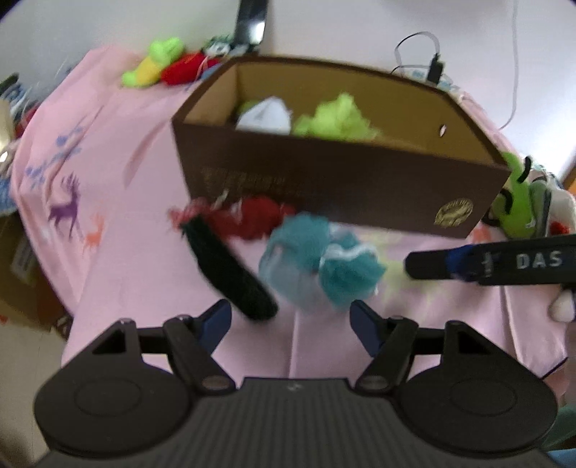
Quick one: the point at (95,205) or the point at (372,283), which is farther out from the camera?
the point at (95,205)
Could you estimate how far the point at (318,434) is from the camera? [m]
0.043m
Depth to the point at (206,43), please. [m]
0.500m
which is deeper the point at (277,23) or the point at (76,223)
the point at (277,23)
